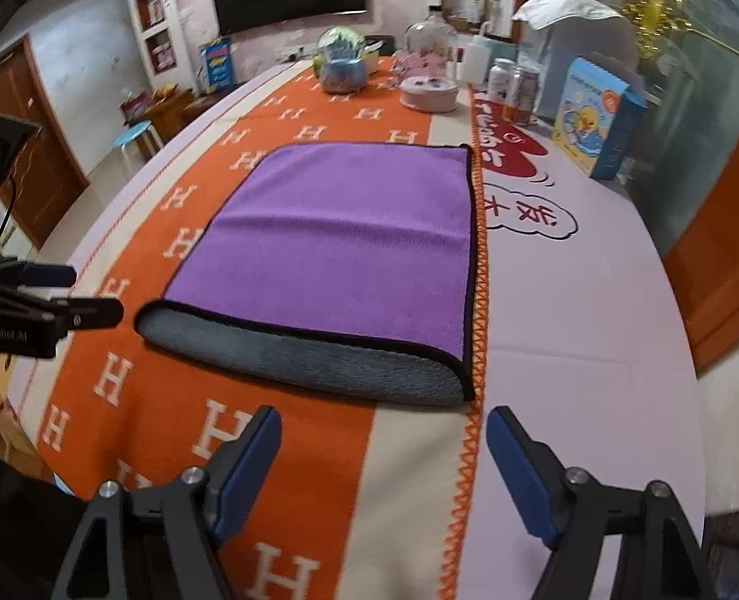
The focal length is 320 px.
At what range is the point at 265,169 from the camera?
396 millimetres

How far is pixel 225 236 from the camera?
12.77 inches

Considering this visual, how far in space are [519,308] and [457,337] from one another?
70 mm

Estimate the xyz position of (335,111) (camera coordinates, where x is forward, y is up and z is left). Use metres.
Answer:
(0.518, 0.349, 0.065)

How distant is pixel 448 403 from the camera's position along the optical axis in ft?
0.68

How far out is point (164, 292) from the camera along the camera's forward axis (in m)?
0.29

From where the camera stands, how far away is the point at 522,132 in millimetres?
468

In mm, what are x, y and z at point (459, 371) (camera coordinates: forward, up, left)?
(202, -47, -59)

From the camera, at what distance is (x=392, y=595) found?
0.14 meters

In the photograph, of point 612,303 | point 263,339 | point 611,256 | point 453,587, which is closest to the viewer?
point 453,587

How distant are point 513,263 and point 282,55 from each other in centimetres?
246.3

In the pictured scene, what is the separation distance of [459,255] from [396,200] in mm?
99

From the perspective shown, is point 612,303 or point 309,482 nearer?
point 309,482

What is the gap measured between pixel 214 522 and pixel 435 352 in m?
0.17

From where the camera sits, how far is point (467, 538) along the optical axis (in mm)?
160

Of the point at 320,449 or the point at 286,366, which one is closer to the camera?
the point at 320,449

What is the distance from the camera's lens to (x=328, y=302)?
0.875 feet
